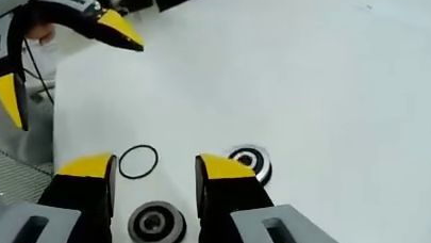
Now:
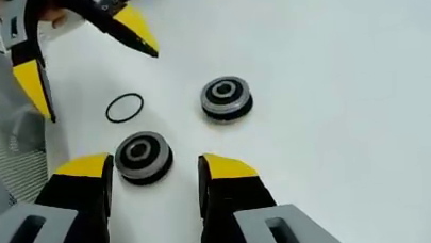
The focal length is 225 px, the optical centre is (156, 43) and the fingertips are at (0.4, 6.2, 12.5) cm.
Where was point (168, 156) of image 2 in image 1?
[183, 227]
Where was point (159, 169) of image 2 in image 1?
[174, 240]
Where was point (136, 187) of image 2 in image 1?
out of view
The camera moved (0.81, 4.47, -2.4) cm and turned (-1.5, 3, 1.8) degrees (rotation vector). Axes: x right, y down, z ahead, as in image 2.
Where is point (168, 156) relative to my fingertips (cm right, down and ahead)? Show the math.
In image 1: (183, 227)
Lens distortion: too large to triangulate
Depth ≈ 14.8 cm
Right of the camera ≈ 0.9 cm
Down from the camera ≈ 8.1 cm
Offset = (right, down, depth) − fingertips = (0.9, 8.1, 14.8) − (0.4, 6.2, 12.5) = (0.5, 1.9, 2.3) cm
Would closing now pinch that exact spot? no
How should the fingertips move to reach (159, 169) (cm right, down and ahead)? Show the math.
In image 1: (174, 240)
Lens distortion: too large to triangulate
Depth ≈ 13.6 cm
Right of the camera ≈ 0.3 cm
Down from the camera ≈ 8.6 cm
Offset = (right, down, depth) − fingertips = (0.3, 8.6, 13.6) − (0.4, 6.2, 12.5) = (-0.1, 2.4, 1.1) cm
Would closing now pinch that exact spot? no
